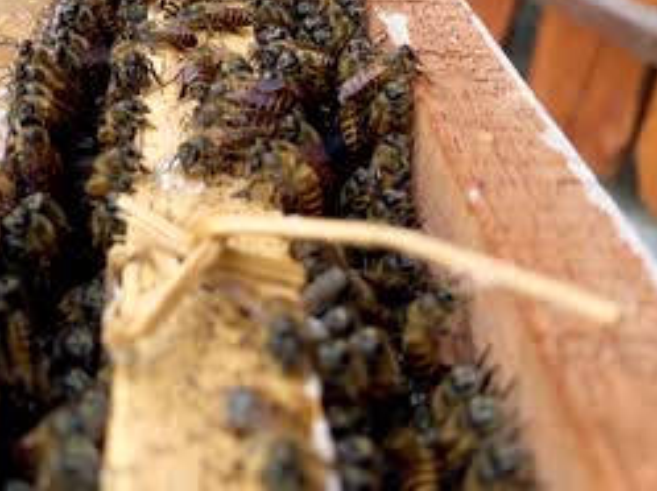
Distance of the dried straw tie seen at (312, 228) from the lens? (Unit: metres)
0.217 m from the camera.
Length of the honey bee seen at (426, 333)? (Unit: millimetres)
It's about 11 mm long.
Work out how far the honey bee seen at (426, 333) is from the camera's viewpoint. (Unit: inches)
The honey bee seen at (426, 333) sits about 9.2 in away.
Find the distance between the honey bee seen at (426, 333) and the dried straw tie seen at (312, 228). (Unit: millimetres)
They're about 29 mm apart.
